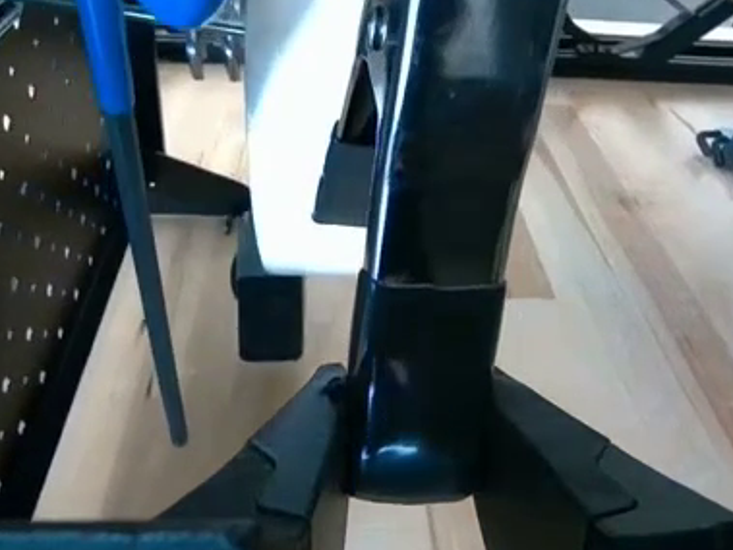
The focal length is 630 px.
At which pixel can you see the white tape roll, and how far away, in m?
[296, 107], 0.158 m

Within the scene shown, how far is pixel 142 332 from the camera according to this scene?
322 millimetres

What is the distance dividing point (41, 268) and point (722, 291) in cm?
37.3

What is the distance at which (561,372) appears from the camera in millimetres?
323

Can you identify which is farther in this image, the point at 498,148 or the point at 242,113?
the point at 242,113

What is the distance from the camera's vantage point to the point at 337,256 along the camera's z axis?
18.3cm

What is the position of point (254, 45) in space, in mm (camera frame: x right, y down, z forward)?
(-28, -57, 156)

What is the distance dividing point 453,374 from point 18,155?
20.5 cm

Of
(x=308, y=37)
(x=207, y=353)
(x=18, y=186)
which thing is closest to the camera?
(x=308, y=37)

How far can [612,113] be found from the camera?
1.864ft

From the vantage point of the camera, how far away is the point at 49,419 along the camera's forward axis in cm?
26.4

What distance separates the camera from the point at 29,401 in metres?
0.25

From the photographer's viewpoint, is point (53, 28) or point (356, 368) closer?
point (356, 368)

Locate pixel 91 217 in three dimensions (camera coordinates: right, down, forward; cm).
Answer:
(-13.9, -2.9, 31.6)

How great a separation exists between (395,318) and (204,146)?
0.42 m

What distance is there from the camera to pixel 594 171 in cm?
48.6

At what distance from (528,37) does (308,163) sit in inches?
3.57

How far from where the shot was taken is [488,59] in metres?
0.08
